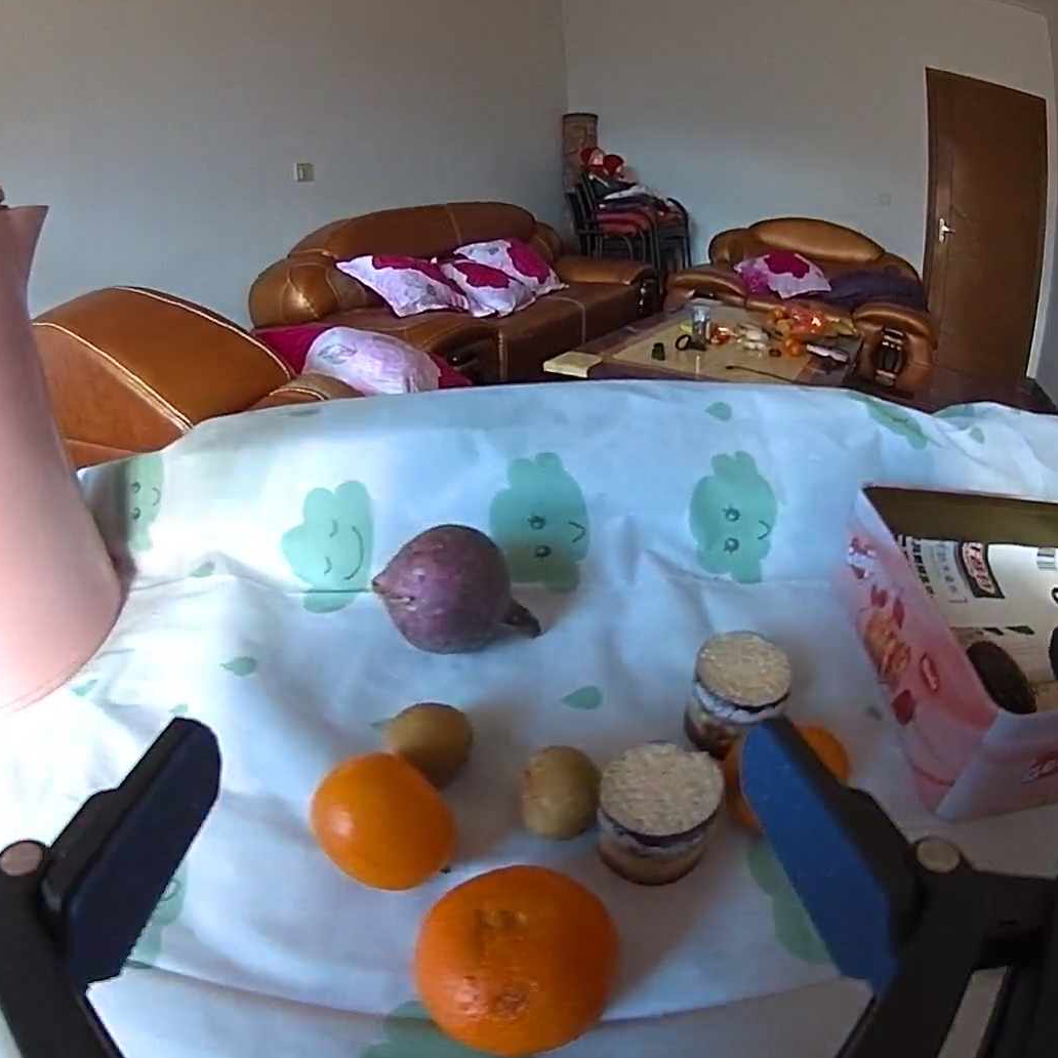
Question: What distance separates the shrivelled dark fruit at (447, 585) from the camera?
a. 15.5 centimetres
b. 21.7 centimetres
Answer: b

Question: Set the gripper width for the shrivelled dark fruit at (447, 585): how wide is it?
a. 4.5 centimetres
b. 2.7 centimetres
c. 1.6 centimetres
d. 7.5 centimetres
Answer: a

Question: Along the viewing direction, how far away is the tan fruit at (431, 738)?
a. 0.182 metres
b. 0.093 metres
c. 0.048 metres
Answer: a

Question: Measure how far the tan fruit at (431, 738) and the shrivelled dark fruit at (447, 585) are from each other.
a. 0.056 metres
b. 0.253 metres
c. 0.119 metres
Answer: a

